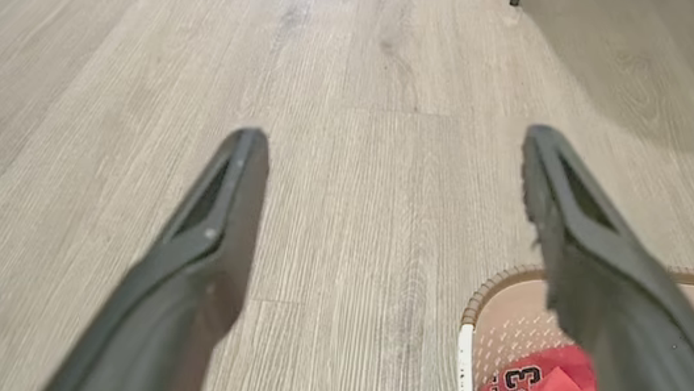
Find the real distance, not the image one, between the point at (429, 129) and the point at (460, 192). 4.5 inches
Estimate how far from the lens the point at (429, 129) is. 32.9 inches
Camera-to-point at (465, 94) range? 34.8 inches
Please tell me the depth of the point at (146, 161) as seen from the camera. 31.4 inches
Give the 3D distance separating the point at (313, 207) and the point at (146, 161). 8.4 inches
